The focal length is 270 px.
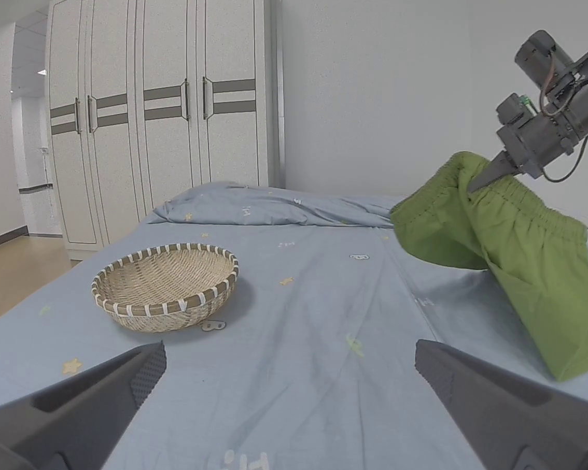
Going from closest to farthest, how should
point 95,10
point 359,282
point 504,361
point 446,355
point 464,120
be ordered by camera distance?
point 446,355 < point 504,361 < point 359,282 < point 95,10 < point 464,120

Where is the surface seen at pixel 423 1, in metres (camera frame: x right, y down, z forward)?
(1.045, -1.799, 1.534)

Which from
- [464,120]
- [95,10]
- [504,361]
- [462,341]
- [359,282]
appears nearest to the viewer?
[504,361]

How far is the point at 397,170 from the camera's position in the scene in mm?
1977

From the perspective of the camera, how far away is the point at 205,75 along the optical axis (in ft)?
4.265

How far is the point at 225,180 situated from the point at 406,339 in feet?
4.343

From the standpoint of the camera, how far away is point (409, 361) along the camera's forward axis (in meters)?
0.362

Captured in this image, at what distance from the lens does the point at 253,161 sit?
146.3cm

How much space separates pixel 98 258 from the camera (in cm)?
66.9

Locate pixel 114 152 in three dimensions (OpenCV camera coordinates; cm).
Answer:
(-112.0, -50.2, 142.0)

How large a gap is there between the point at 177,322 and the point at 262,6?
1599 millimetres

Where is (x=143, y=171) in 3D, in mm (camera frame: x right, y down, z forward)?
(-917, -375, 1465)

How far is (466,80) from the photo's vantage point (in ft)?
5.723

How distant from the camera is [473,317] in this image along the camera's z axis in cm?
44.2

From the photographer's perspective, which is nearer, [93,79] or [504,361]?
[504,361]

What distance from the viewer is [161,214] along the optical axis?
1.032 m

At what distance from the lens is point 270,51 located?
5.402 feet

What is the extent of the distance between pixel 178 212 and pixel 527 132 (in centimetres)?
109.8

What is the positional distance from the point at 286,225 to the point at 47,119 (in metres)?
1.851

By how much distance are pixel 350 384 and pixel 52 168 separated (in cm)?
213.3

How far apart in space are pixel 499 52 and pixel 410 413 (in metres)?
2.201

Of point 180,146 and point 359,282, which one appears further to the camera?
point 180,146
